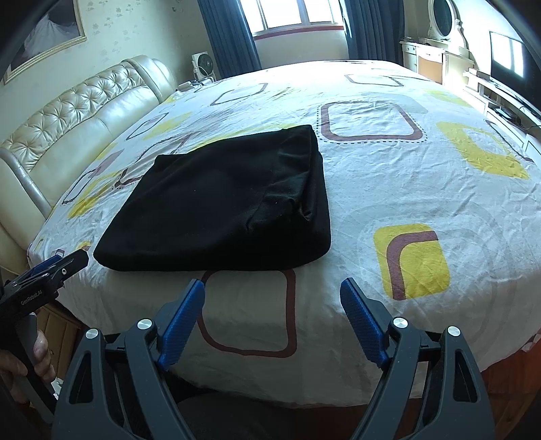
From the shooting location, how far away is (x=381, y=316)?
7.9cm

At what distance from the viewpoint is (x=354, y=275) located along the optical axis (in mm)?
168

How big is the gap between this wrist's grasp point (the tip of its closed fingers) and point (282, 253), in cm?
5.0

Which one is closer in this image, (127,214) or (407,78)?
(127,214)

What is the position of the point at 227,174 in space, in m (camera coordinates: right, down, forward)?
(-0.053, -0.061, 0.228)

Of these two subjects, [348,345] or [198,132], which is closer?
[348,345]

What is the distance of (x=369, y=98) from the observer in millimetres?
456

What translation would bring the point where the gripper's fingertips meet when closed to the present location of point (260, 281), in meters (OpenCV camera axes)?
(-0.013, 0.013, 0.057)

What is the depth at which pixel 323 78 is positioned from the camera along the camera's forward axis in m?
0.695

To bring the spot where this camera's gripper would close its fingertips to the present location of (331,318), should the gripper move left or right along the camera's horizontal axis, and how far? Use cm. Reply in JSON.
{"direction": "right", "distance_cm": 4.6}

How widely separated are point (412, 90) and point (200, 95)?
1093 millimetres

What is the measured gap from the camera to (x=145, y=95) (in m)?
1.091

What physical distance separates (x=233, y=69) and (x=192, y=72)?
616 millimetres

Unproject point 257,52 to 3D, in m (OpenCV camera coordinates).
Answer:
(-0.220, -2.433, 2.137)

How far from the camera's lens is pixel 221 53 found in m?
2.060

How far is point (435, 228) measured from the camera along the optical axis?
0.173 m

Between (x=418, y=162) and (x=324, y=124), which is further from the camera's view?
(x=324, y=124)

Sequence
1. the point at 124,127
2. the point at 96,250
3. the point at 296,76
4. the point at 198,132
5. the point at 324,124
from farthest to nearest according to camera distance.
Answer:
1. the point at 124,127
2. the point at 296,76
3. the point at 198,132
4. the point at 324,124
5. the point at 96,250

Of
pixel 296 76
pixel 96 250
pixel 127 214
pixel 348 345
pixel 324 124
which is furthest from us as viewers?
pixel 296 76

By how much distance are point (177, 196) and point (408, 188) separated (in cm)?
28.8

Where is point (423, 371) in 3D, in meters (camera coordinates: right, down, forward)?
(0.152, 0.145, 0.129)

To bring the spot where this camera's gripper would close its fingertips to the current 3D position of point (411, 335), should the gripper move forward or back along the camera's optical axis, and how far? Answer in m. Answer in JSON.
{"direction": "back", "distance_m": 0.068}

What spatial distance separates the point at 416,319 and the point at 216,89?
1.283 m

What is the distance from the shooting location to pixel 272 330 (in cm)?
16.3

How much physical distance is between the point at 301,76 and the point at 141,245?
3.164 ft

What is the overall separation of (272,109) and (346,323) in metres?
0.531

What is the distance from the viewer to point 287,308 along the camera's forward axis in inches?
6.50
